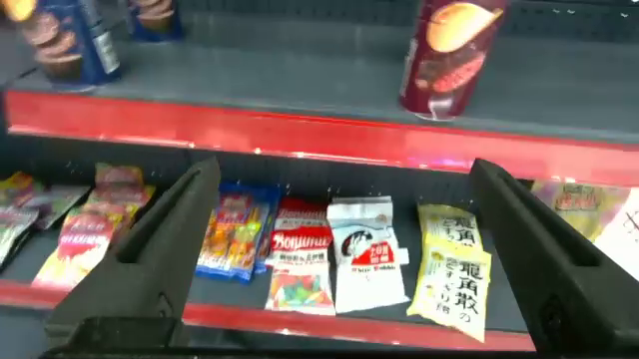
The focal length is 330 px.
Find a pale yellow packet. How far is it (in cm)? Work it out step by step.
Location: (446, 223)
Edge pixels: (419, 222), (477, 229)
Apparent size = √((477 − 419)² + (229 − 222)²) = 58 px
True size ≈ 12.6 cm
Depth = focal length × true size / apparent size = 330 × 12.6 / 58 = 71.7 cm
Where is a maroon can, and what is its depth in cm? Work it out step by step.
Location: (457, 24)
Edge pixels: (410, 43), (483, 64)
Apparent size = √((483 − 410)² + (64 − 43)²) = 76 px
True size ≈ 6.3 cm
Depth = focal length × true size / apparent size = 330 × 6.3 / 76 = 27.4 cm
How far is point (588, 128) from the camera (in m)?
0.302
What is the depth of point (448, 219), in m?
0.743
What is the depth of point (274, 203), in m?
0.747
